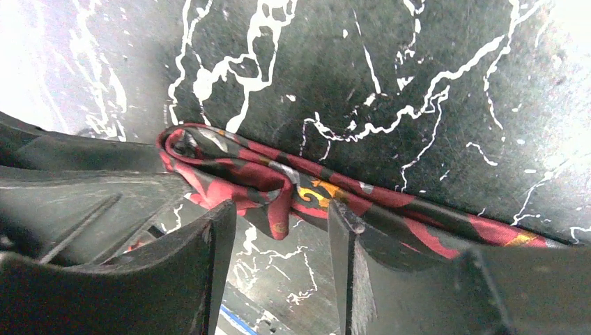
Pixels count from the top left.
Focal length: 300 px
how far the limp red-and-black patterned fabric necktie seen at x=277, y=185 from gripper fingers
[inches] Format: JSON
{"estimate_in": 0.7}
